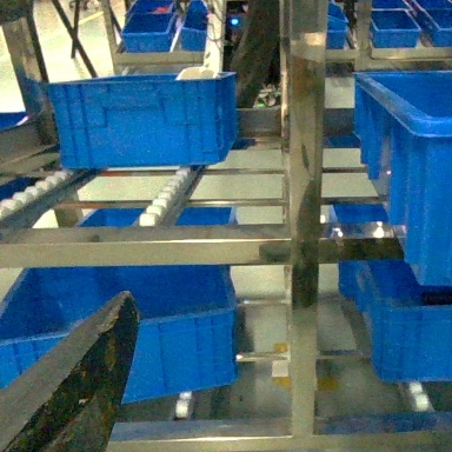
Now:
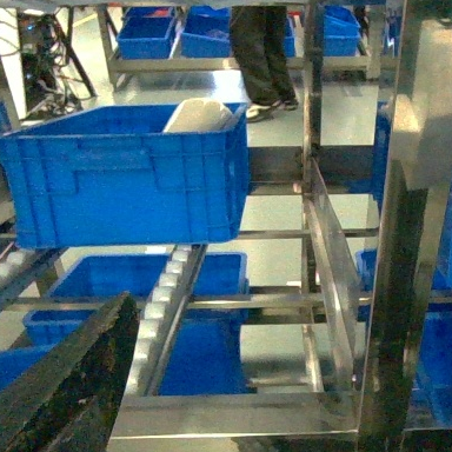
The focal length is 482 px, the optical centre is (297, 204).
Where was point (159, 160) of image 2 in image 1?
[166, 101]
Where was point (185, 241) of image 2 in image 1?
[185, 164]
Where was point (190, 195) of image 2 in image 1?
[188, 128]
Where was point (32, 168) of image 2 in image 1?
[73, 107]
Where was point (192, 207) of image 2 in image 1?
[190, 137]
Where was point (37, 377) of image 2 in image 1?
on the gripper
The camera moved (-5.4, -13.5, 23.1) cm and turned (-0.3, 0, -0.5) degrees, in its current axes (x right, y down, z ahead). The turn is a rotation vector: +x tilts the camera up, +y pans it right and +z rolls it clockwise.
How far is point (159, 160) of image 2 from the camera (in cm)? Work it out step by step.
Match in image 1: (166, 101)
Lens distortion: small
Without the rotation = (166, 101) rotated by (0.3, 0, 0.5) degrees = (167, 97)
Shift in y = 97 − 160 = -63 px
Pixels from centre = 97 − 204 = -107 px
Depth = (focal length × move down − pixels from centre × move ahead) ÷ shift = (482 × (-13.5) − (-107) × 23.1) ÷ (-63) = (-6507 − (-2471.7)) ÷ (-63) = -4035.3 ÷ (-63) = 64.1 cm
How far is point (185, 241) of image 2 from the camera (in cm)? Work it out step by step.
Match in image 1: (185, 164)
Lens distortion: small
Without the rotation = (185, 164) rotated by (0.3, 0, 0.5) degrees = (185, 160)
Shift in y = 160 − 241 = -81 px
Pixels from centre = 160 − 204 = -44 px
Depth = (focal length × move down − pixels from centre × move ahead) ÷ shift = (482 × (-13.5) − (-44) × 23.1) ÷ (-81) = (-6507 − (-1016.4)) ÷ (-81) = -5490.6 ÷ (-81) = 67.8 cm
